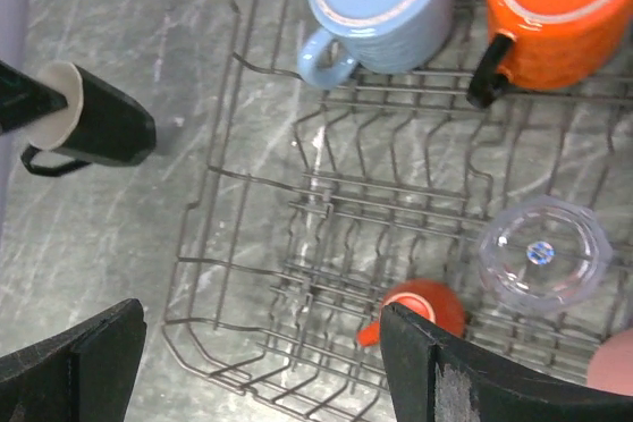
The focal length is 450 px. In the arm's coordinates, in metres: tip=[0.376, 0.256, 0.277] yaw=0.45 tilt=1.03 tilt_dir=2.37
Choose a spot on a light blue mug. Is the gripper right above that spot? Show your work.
Light blue mug: pixel (389, 30)
Where the gripper would land: (413, 293)
Gap right in the picture ~ -0.002 m
Gap up in the picture ~ 0.181 m
Picture right, in the arm's axes = (cos(yaw), sin(yaw)) = (cos(0.45), sin(0.45)) = (0.900, 0.435)
Picture up, in the arm's axes = (-sin(yaw), cos(yaw)) = (-0.435, 0.900)
Move = gap right * picture right + gap up * picture up = -0.002 * (0.900, 0.435) + 0.181 * (-0.435, 0.900) = (-0.081, 0.162) m
Goal = tip + move = (0.376, 0.256) + (-0.081, 0.162) = (0.295, 0.418) m
Length of the move = sqrt((-0.081)**2 + 0.162**2) = 0.181 m
Lined up (within 0.02 m)? 0.181 >= 0.02, so no
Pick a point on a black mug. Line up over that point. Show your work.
Black mug: pixel (104, 128)
Where the gripper would land: (413, 293)
Gap right in the picture ~ -0.274 m
Gap up in the picture ~ 0.153 m
Picture right, in the arm's axes = (cos(yaw), sin(yaw)) = (cos(0.45), sin(0.45)) = (0.900, 0.435)
Picture up, in the arm's axes = (-sin(yaw), cos(yaw)) = (-0.435, 0.900)
Move = gap right * picture right + gap up * picture up = -0.274 * (0.900, 0.435) + 0.153 * (-0.435, 0.900) = (-0.313, 0.019) m
Goal = tip + move = (0.376, 0.256) + (-0.313, 0.019) = (0.063, 0.275) m
Length of the move = sqrt((-0.313)**2 + 0.019**2) = 0.314 m
Lined up to begin with (within 0.02 m)? 0.314 >= 0.02, so no
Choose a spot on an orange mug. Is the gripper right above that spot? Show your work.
Orange mug: pixel (554, 35)
Where the gripper would land: (413, 293)
Gap right in the picture ~ 0.094 m
Gap up in the picture ~ 0.155 m
Picture right, in the arm's axes = (cos(yaw), sin(yaw)) = (cos(0.45), sin(0.45)) = (0.900, 0.435)
Picture up, in the arm's axes = (-sin(yaw), cos(yaw)) = (-0.435, 0.900)
Move = gap right * picture right + gap up * picture up = 0.094 * (0.900, 0.435) + 0.155 * (-0.435, 0.900) = (0.017, 0.180) m
Goal = tip + move = (0.376, 0.256) + (0.017, 0.180) = (0.393, 0.436) m
Length of the move = sqrt(0.017**2 + 0.180**2) = 0.181 m
Lined up (within 0.02 m)? 0.181 >= 0.02, so no
